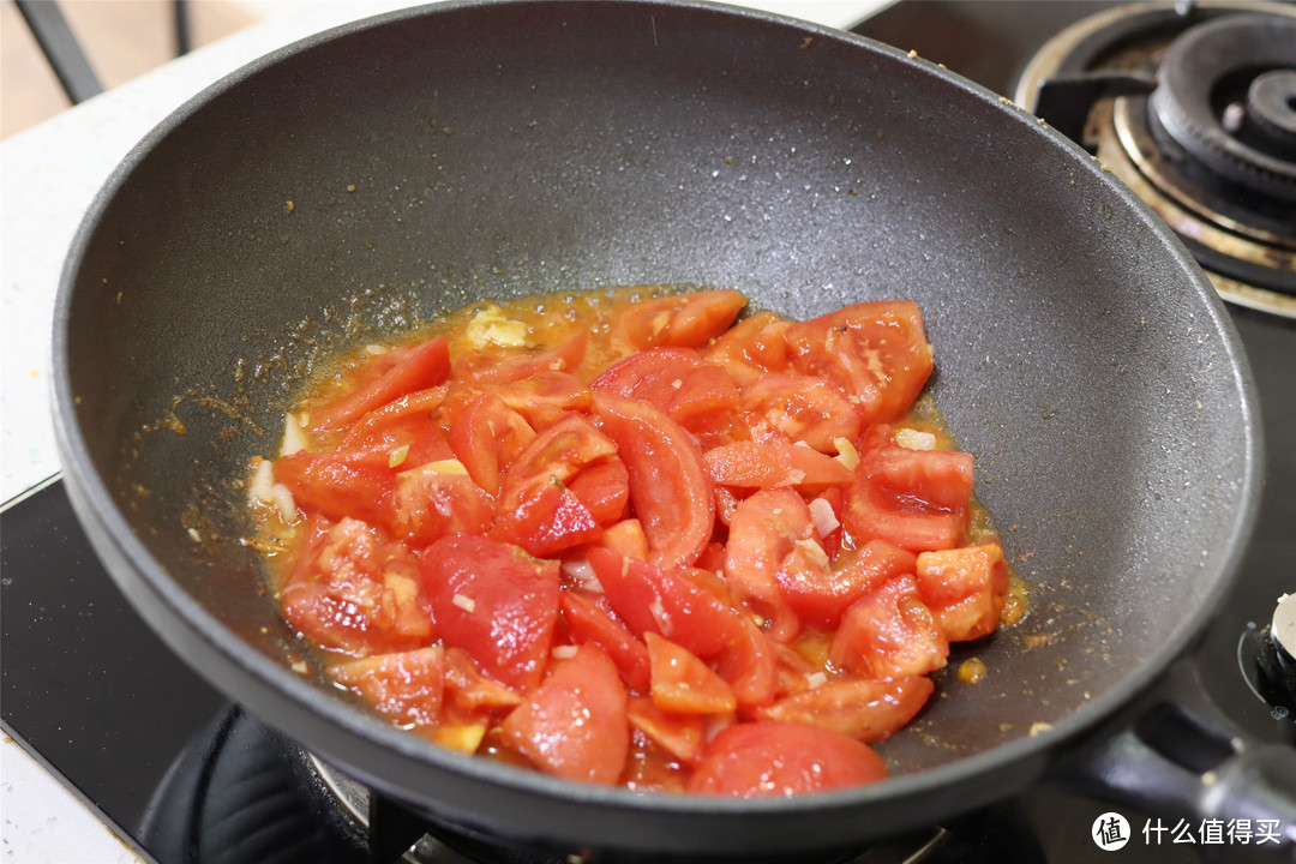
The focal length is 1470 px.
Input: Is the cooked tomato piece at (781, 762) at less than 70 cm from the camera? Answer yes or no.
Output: Yes.
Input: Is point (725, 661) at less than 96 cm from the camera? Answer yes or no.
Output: Yes.
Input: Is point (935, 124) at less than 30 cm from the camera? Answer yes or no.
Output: No.
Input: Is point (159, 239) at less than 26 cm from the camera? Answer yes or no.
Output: No.
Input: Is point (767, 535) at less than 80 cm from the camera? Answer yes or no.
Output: Yes.
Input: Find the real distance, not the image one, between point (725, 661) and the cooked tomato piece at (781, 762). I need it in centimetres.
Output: 5.7 cm.
